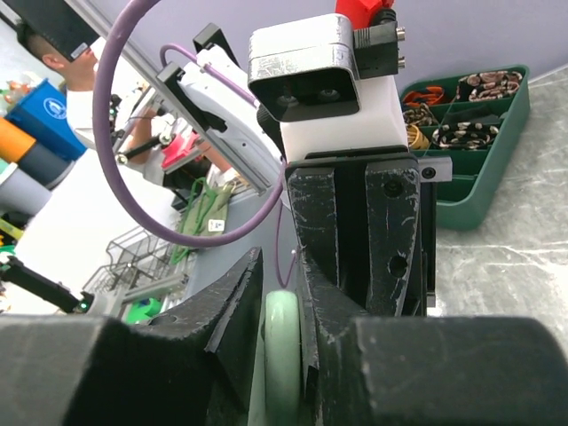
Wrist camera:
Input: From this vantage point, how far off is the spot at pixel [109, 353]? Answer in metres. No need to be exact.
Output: 0.03 metres.
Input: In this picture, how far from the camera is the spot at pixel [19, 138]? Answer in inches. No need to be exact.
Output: 82 inches.
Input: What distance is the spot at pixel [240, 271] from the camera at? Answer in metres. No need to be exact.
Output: 0.11 metres.
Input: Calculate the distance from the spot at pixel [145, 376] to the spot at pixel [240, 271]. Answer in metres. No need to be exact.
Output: 0.07 metres.
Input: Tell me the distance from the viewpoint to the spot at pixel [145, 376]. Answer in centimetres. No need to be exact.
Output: 4 centimetres.
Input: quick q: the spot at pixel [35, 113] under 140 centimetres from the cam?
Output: No.
